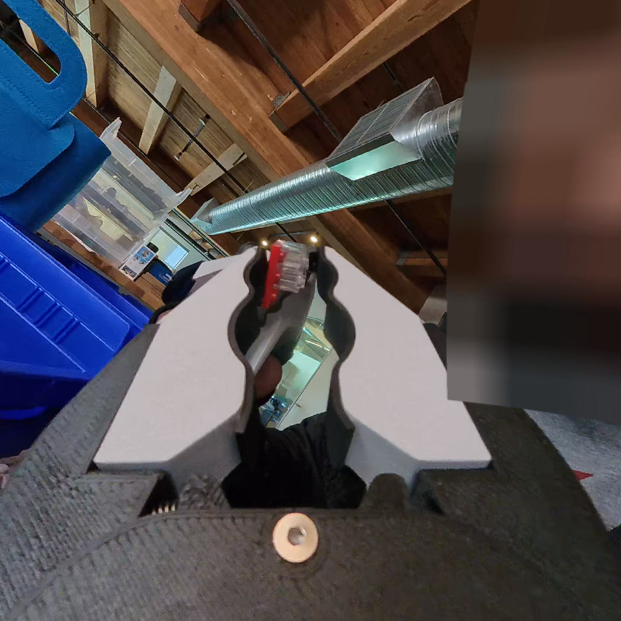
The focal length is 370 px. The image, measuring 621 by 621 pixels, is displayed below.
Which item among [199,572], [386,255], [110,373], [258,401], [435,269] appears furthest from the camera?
[386,255]

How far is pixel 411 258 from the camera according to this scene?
4760mm

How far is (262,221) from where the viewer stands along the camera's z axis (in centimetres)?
465.7

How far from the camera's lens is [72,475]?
6.2 centimetres

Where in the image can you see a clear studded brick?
(285, 269)

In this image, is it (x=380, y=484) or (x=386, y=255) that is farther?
(x=386, y=255)

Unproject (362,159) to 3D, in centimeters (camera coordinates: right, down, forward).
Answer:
(33.6, -98.6, 234.5)

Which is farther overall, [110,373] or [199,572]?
[110,373]

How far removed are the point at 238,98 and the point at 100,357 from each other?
4096mm

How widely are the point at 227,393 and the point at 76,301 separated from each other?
0.318m

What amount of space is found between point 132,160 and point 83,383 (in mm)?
1631

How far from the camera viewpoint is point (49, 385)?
247 mm

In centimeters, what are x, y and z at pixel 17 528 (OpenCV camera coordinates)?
(-4.4, 3.3, 5.5)

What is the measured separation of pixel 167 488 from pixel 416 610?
0.041 m

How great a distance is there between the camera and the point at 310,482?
409 millimetres

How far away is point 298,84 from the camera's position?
276.0 cm

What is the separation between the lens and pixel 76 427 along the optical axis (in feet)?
0.226

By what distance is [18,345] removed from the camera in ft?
1.009
